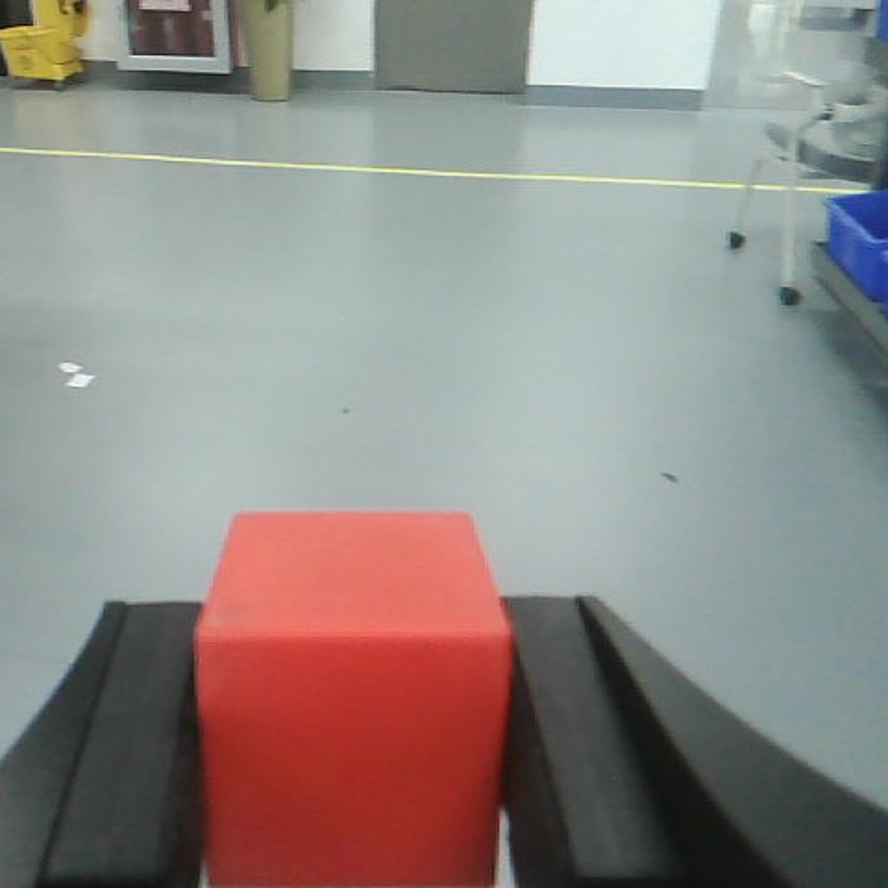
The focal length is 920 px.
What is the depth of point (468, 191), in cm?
344.8
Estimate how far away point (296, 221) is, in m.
3.202
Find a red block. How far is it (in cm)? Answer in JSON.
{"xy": [356, 648], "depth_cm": 9.4}
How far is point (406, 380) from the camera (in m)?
2.227
